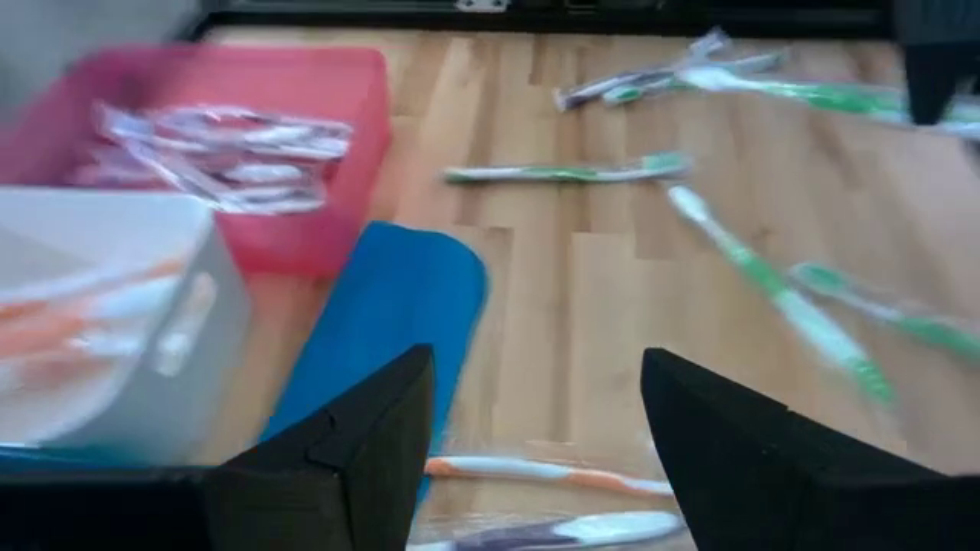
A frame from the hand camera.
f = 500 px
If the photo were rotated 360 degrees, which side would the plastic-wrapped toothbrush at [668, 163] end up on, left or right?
Right.
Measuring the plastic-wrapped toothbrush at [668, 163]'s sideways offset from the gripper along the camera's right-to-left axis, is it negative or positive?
Negative.
